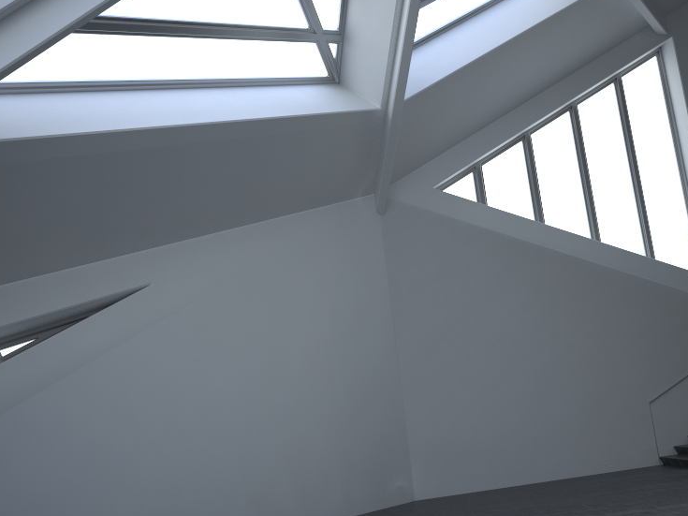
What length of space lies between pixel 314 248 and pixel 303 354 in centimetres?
197

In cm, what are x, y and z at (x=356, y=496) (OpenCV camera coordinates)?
(21, 404, 1400)

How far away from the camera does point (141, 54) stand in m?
11.3

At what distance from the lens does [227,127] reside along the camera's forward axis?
38.4 ft

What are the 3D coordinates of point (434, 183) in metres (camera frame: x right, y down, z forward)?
(1.87, -1.54, 17.02)

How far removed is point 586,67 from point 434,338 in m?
7.24

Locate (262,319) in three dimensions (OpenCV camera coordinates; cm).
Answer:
(-127, 97, 1307)

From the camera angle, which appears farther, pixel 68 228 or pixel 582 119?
pixel 582 119

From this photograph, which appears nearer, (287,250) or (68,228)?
(68,228)

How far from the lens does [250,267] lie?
1311cm

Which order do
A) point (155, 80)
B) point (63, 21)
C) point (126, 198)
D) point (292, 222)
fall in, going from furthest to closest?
point (292, 222), point (155, 80), point (126, 198), point (63, 21)

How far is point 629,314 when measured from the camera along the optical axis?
17.2m

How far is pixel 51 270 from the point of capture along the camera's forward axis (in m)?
10.5

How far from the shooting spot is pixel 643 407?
1677 centimetres

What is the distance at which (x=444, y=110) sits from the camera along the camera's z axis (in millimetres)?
16235

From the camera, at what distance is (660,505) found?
32.7 ft

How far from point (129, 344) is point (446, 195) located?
26.9ft

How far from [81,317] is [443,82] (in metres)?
8.08

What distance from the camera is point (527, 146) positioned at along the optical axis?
18.2m

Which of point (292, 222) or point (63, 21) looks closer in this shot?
point (63, 21)

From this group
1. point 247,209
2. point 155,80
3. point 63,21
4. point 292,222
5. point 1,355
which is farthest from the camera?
point 292,222

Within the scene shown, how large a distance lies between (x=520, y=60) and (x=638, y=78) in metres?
4.30

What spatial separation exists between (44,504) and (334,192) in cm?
771
